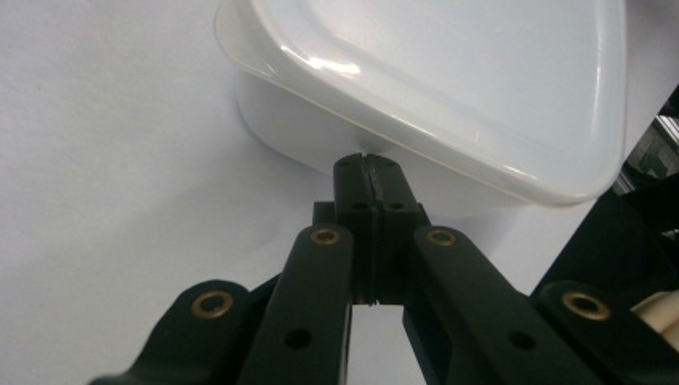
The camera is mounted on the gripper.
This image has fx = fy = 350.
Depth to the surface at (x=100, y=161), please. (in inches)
4.5 inches from the camera.
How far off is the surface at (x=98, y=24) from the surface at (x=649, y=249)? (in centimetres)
Estimated: 40.8 centimetres.
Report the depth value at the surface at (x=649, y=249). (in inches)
11.7 inches from the camera.
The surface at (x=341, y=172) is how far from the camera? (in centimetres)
About 10.4 centimetres from the camera.
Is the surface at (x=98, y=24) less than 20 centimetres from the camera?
Yes.
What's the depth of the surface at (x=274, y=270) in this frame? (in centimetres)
It's roughly 12.7 centimetres from the lens.
